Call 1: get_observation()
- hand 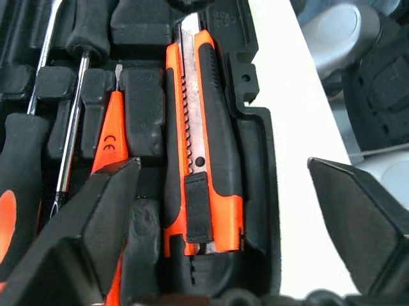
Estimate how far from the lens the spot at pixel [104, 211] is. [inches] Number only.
2.7
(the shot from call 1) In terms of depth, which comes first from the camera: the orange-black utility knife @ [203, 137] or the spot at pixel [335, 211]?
spot at pixel [335, 211]
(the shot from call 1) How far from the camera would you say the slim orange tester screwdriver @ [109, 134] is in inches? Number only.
4.8
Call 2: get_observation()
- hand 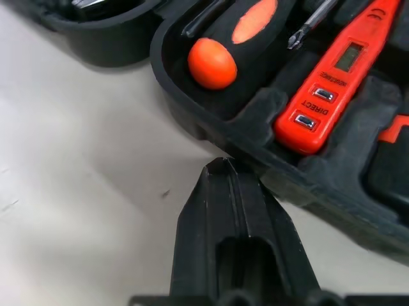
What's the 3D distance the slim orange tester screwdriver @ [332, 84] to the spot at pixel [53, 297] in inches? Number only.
4.8
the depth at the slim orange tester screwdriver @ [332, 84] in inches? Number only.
3.7
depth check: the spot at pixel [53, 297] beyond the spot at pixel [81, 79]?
No.
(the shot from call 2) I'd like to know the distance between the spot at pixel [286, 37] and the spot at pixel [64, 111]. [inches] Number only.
4.1
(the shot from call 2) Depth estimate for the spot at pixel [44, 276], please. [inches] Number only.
3.3
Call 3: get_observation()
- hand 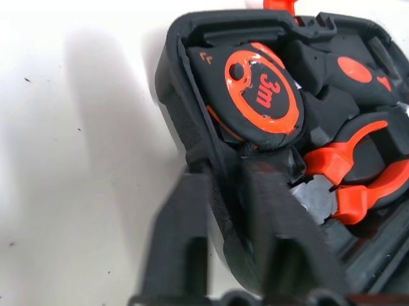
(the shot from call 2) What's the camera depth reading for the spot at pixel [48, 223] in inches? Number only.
3.6
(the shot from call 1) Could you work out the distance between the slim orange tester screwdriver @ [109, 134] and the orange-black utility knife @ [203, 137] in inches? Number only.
1.8
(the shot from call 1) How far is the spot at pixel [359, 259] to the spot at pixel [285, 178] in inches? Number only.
2.9
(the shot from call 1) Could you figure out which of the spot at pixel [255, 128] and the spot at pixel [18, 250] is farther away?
spot at pixel [255, 128]
